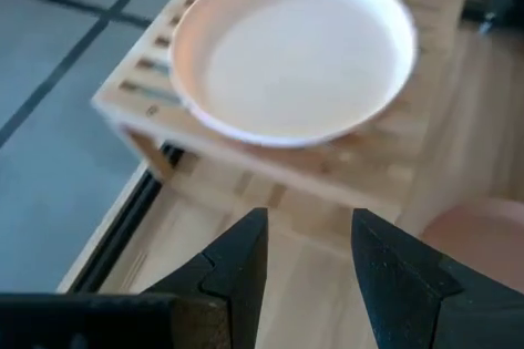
distance camera to the pale plate at [295, 39] (inches) = 11.8
